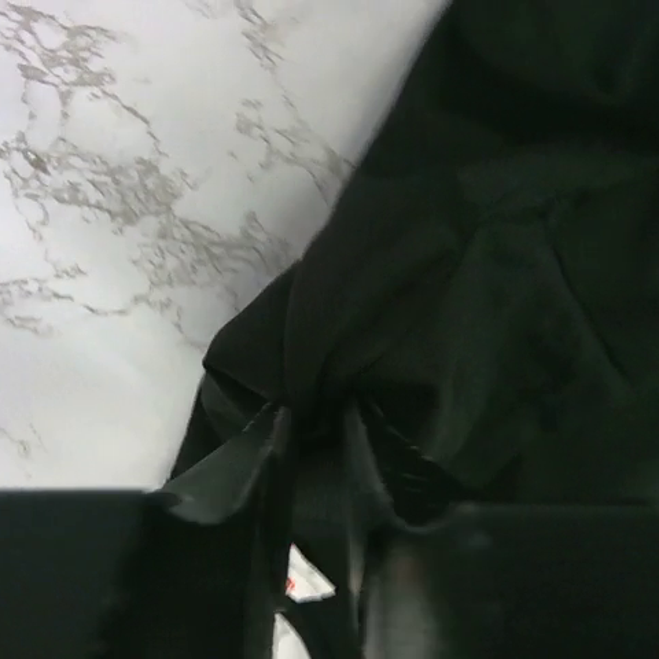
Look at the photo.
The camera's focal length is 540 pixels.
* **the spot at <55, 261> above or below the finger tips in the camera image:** above
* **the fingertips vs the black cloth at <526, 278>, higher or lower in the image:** lower
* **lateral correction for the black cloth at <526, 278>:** right
